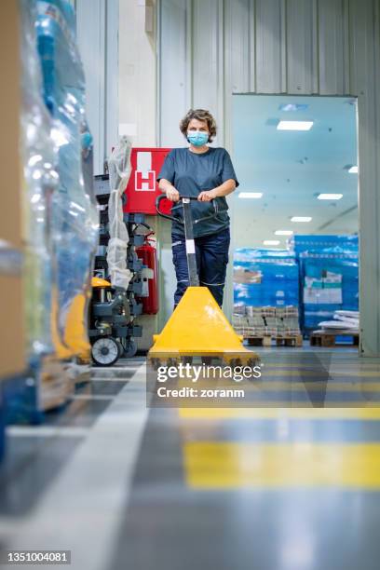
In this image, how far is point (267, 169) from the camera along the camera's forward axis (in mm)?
15203

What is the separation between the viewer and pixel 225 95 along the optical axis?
690 centimetres

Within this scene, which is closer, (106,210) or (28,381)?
(28,381)

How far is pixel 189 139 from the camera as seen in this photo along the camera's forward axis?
4.57 meters

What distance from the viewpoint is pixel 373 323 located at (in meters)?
7.05

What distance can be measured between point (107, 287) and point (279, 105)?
6493mm

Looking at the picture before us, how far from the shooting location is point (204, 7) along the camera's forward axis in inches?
277

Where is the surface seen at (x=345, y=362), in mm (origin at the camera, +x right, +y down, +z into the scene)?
(1447, 725, 5559)

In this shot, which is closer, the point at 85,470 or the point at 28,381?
the point at 28,381

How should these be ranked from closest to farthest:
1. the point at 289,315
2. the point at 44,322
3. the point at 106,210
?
the point at 44,322
the point at 106,210
the point at 289,315

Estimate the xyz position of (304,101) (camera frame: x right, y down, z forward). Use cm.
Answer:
(186, -300, 970)

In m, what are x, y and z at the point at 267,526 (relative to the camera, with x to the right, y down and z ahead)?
(0.11, 0.33, 0.80)

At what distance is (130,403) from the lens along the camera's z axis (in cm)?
181

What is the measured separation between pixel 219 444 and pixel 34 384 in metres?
0.86

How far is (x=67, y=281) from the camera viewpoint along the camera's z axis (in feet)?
4.05

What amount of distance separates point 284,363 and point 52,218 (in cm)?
429

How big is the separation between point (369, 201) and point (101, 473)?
678cm

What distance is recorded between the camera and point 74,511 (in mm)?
677

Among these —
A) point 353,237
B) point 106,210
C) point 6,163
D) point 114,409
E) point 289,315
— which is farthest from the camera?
point 353,237

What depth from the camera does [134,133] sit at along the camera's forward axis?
263 inches

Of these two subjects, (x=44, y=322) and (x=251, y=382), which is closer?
(x=44, y=322)

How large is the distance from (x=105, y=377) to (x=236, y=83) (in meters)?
5.03

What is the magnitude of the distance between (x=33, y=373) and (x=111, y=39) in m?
6.99
